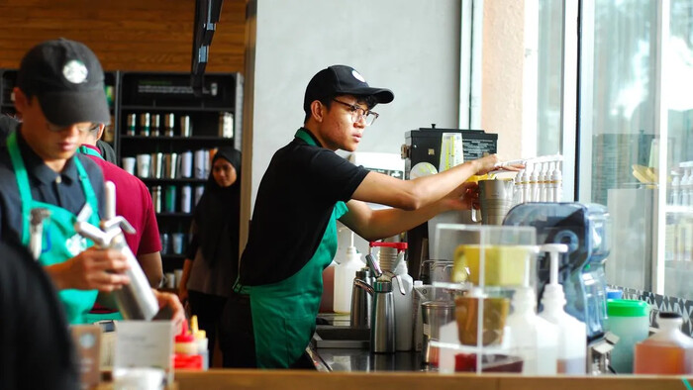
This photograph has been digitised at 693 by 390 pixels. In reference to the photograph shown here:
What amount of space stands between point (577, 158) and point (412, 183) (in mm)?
957

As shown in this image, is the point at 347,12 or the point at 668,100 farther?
the point at 347,12

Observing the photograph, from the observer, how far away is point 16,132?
2.05m

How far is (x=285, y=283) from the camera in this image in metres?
3.07

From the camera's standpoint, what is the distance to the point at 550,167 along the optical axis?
2.92m

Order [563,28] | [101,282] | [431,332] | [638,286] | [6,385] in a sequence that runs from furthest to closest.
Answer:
[563,28], [638,286], [431,332], [101,282], [6,385]

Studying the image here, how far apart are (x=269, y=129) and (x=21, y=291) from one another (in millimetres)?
3943

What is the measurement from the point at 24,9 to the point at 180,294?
16.1ft

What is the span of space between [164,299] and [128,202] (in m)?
1.19

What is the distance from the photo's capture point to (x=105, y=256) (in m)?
1.72

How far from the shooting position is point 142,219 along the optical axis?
3053mm

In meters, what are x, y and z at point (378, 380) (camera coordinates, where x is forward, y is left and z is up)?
(1.71, -0.06, -0.35)

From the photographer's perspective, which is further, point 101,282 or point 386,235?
point 386,235

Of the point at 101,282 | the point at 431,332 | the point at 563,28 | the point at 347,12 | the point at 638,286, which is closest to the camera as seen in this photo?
the point at 101,282

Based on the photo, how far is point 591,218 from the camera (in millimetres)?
2201

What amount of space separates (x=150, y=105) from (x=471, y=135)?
6160 millimetres

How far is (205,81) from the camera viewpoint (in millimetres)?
9367

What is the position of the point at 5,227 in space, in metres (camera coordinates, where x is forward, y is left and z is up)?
(1.95, 0.74, -0.07)

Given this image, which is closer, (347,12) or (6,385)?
(6,385)

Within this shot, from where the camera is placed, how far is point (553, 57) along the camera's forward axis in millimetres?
4316

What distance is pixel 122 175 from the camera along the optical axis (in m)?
3.06

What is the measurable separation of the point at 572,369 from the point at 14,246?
1231mm

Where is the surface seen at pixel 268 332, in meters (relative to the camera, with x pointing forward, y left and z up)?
(3.10, 0.27, -0.47)
